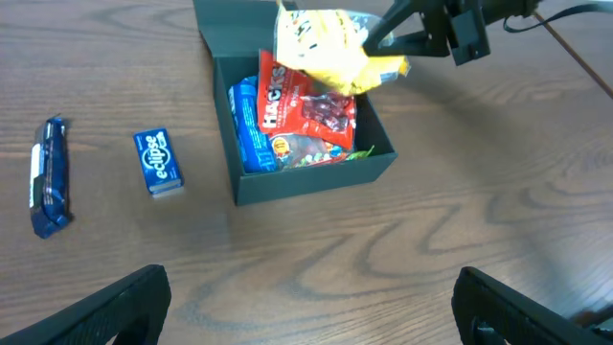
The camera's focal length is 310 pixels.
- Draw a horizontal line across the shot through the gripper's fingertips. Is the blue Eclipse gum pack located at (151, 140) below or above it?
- In the shot, the blue Eclipse gum pack located at (151, 140) is above the gripper's fingertips.
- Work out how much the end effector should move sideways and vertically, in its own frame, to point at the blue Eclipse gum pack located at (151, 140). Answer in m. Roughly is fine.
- Move 0.19 meters left and 0.06 meters down.
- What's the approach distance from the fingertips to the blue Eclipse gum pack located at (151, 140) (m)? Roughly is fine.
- Around 0.29 meters to go.
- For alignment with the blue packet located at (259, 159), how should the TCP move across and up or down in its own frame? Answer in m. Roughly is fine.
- The sideways and vertical offset from the gripper's axis to the blue packet located at (259, 159) is 0.06 meters left and 0.08 meters down.
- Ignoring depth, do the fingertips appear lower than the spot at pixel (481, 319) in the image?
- No.
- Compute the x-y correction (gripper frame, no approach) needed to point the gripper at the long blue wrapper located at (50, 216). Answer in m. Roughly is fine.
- It's 0.26 meters left and 0.11 meters down in the gripper's frame.
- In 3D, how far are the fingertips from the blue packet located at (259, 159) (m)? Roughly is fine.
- Something like 0.30 meters.
